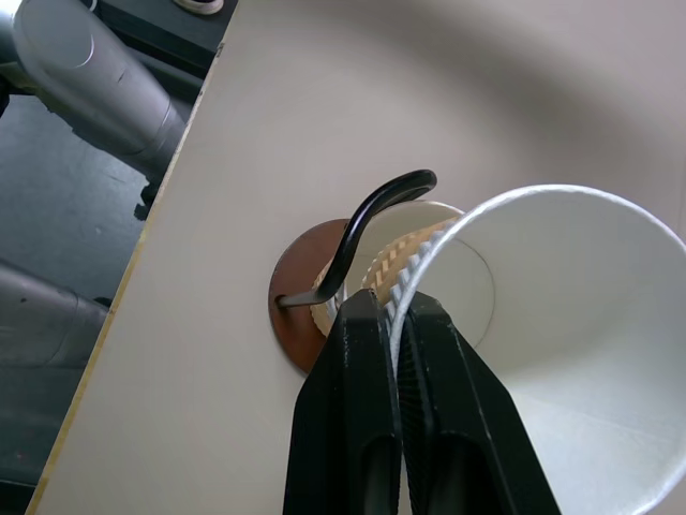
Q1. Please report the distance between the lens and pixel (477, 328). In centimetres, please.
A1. Maybe 14.7 cm.

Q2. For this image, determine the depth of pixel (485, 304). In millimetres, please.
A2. 142 mm.

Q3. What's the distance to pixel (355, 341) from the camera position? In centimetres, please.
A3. Roughly 6.8 cm from the viewpoint.

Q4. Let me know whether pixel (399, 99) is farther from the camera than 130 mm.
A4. Yes

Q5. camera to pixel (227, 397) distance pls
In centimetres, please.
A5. Looks like 25.0 cm.

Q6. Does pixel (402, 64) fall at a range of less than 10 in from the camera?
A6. No

